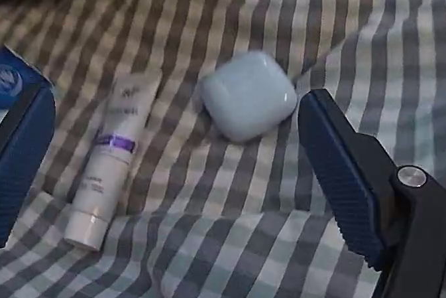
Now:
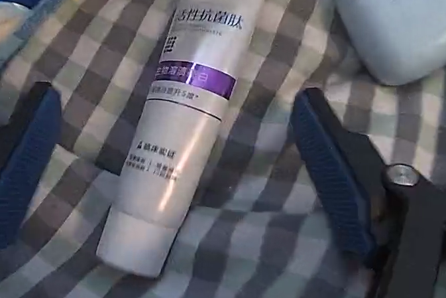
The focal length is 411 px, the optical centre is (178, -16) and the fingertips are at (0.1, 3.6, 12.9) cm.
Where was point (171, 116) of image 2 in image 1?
[100, 161]
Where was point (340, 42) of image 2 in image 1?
[205, 120]
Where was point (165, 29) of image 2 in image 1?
[101, 122]
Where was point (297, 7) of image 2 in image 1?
[178, 102]
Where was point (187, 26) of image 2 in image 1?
[110, 118]
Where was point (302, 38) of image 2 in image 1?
[180, 119]
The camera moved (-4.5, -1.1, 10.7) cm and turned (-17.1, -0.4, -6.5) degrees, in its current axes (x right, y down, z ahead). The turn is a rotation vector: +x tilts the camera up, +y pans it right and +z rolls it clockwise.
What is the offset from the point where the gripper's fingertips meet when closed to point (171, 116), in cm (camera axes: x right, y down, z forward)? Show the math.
In image 1: (100, 161)
Lens distortion: too large to triangulate
Depth ≈ 11.5 cm
Right of the camera = (x - centre x) × depth / focal length = (171 - 178) × 11.5 / 411 = -0.2 cm
Down from the camera = (y - centre y) × depth / focal length = (116 - (-16)) × 11.5 / 411 = 3.7 cm
From the fingertips = (right, down, depth) - fingertips = (-0.2, 3.7, 11.5) - (0.1, 3.6, 12.9) = (-0.3, 0.1, -1.4) cm
Between the fingers? yes
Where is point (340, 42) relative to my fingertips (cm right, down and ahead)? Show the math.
In image 1: (205, 120)
Lens distortion: large, but it mostly cancels out here
Corrected for the turn = (205, 120) rotated by (17.1, 0.4, 6.5) degrees = (198, -5)
Disparity in x = 198 - 340 = -142 px
Pixels from centre = 198 - 178 = 20 px
Depth = (focal length × move right - pixels from centre × move ahead) / disparity = (411 × (-4.5) - 20 × 10.7) / (-142) = (-1849.5 - 214) / (-142) = -2063.5 / (-142) = 14.5 cm
Right of the camera ≈ 6.1 cm
Down from the camera ≈ 2.2 cm
From the fingertips = (right, down, depth) - fingertips = (6.1, 2.2, 14.5) - (0.1, 3.6, 12.9) = (6.0, -1.4, 1.6) cm
Between the fingers? no
